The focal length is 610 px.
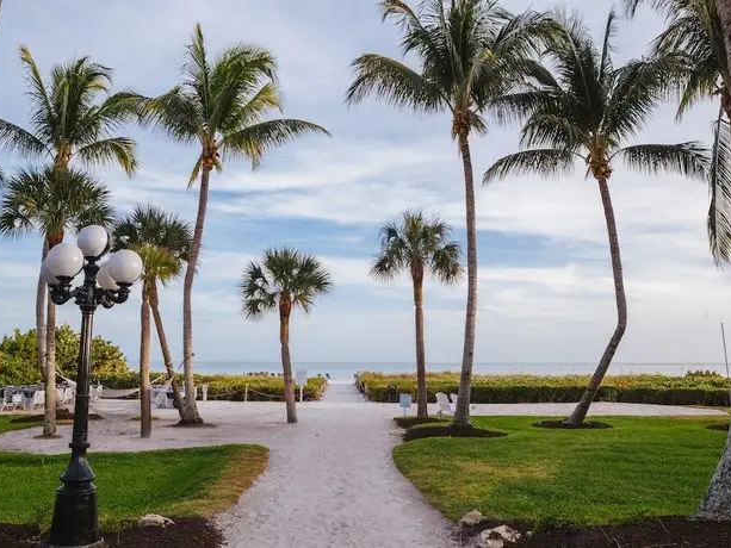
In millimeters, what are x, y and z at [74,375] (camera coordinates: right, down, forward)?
(-12097, 4238, 25360)

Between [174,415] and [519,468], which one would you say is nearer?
[519,468]

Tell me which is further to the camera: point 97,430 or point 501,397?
point 501,397

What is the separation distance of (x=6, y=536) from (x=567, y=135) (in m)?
14.3

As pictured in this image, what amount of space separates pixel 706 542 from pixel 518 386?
1987 cm

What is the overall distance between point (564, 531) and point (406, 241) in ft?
40.4

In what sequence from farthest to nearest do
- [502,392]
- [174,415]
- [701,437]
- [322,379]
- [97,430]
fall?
[322,379]
[502,392]
[174,415]
[97,430]
[701,437]

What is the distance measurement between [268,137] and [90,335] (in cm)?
1207

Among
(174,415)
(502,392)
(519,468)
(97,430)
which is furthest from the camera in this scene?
(502,392)

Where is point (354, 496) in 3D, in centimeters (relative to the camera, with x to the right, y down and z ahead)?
(-14, 293, 808)

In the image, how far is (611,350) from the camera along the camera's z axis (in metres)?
14.6

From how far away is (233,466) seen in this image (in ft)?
32.3

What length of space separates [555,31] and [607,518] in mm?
11489

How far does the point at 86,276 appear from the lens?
6.26 metres

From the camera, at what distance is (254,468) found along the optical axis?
32.2 feet

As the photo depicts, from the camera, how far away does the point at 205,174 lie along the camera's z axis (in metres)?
16.8

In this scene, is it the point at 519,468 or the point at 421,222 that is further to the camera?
the point at 421,222

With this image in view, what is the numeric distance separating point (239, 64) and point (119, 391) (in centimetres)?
1015

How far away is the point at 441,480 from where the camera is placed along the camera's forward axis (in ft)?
28.4

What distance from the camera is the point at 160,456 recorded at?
36.0ft

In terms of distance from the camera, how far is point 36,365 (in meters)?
23.9

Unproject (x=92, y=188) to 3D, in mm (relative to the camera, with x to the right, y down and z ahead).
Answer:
(-6527, -2037, 14587)

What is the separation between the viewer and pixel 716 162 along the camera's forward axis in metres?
13.6
